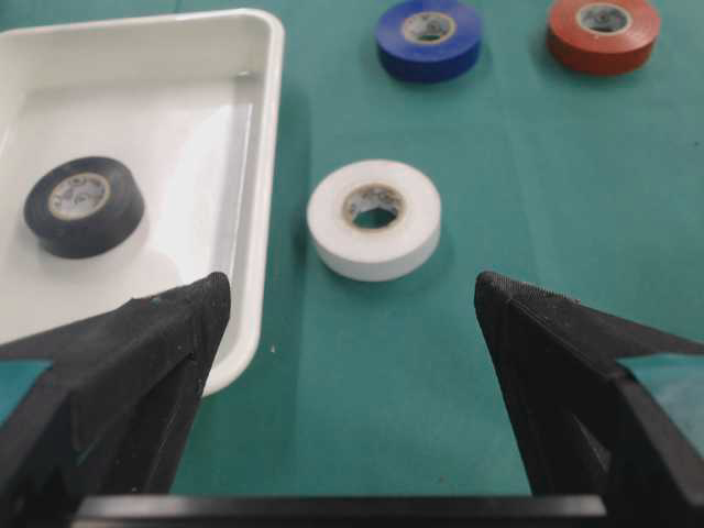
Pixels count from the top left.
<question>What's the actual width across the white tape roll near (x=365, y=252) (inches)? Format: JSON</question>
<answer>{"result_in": 2.9}</answer>
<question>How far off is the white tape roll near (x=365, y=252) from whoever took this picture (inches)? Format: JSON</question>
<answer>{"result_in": 14.9}</answer>
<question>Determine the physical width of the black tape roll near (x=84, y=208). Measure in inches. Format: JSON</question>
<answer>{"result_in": 2.5}</answer>
